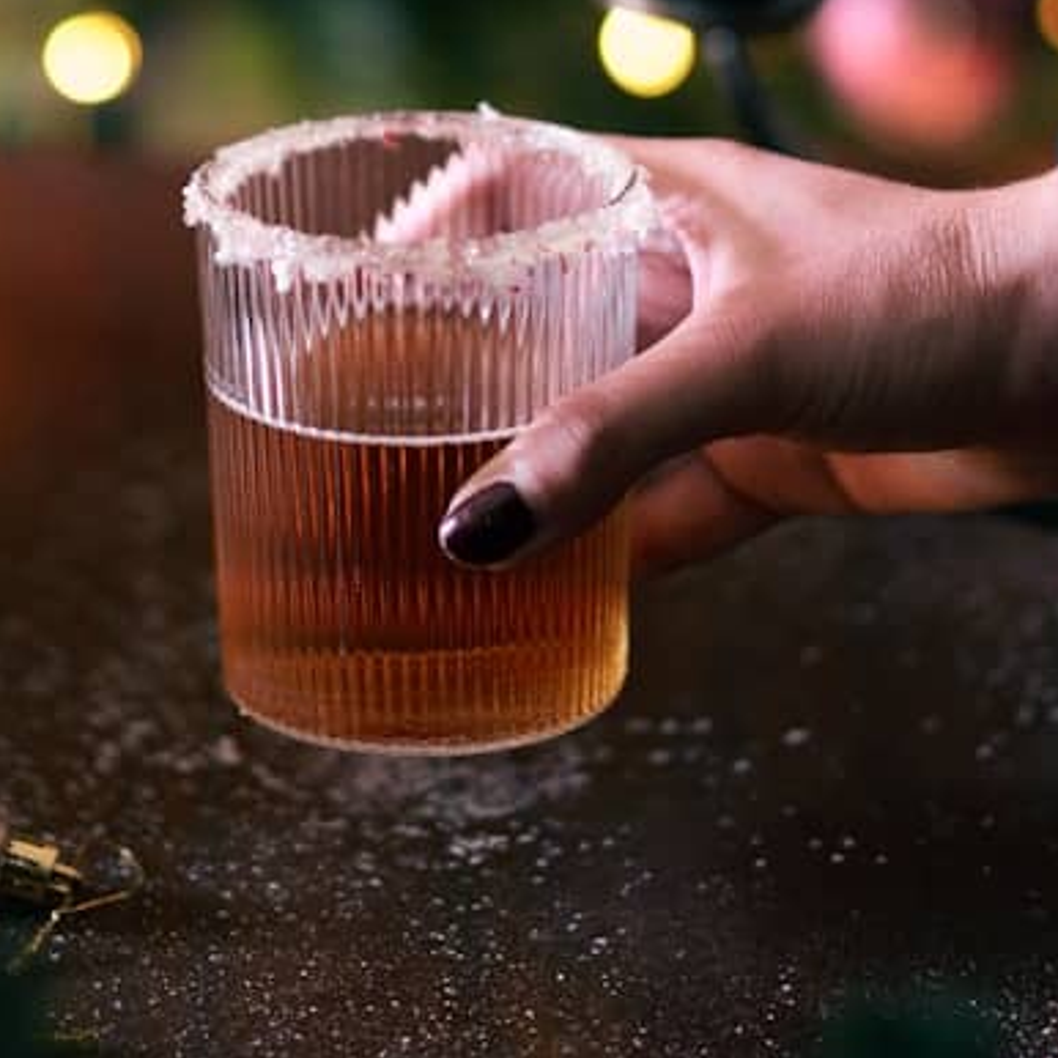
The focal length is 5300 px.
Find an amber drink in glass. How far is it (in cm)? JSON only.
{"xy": [404, 417], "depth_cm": 82.2}
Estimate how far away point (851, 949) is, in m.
0.81
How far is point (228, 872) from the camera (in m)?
0.83
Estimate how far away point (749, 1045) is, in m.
0.79
